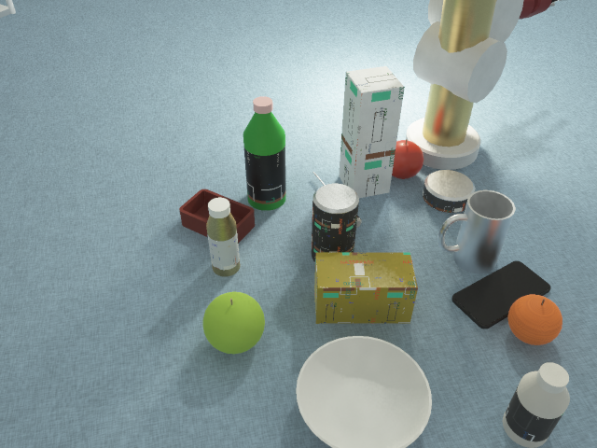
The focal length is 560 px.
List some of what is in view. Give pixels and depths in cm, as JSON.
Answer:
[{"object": "bottle", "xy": [265, 158], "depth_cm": 88.6}, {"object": "mug", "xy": [479, 231], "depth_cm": 80.0}, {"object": "can", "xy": [448, 190], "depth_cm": 94.6}]

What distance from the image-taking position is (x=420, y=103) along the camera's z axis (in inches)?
48.33

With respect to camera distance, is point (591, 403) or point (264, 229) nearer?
point (591, 403)

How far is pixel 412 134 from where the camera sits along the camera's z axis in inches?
42.19

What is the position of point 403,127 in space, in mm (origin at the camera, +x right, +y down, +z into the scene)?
(216, -199, 1155)

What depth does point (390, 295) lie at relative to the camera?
29.21 inches

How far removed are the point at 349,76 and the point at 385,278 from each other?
1.102 ft

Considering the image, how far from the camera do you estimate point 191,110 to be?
120.0 centimetres

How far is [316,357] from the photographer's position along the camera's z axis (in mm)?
703

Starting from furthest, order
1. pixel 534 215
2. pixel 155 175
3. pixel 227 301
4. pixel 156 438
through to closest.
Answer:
1. pixel 155 175
2. pixel 534 215
3. pixel 227 301
4. pixel 156 438

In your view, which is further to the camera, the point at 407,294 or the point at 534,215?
the point at 534,215

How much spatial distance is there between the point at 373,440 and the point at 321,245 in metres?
0.29

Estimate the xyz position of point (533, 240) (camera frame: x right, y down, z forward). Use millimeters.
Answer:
(380, 26, 909)

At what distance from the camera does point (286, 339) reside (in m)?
0.76

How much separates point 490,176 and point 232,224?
51.4 cm

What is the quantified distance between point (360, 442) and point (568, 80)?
3.425 feet

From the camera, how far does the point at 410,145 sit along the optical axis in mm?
993

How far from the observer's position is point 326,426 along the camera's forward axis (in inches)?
25.95
